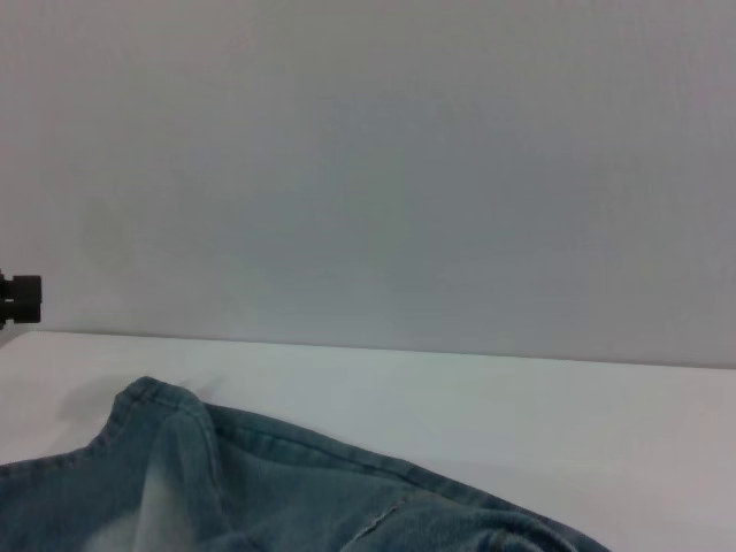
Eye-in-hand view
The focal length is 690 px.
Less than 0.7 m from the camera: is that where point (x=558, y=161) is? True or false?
True.

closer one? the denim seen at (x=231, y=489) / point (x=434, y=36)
point (x=434, y=36)

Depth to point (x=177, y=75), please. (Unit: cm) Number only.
45

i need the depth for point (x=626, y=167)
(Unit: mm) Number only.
341

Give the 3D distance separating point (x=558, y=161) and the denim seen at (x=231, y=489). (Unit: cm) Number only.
27

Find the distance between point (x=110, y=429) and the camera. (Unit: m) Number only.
0.54

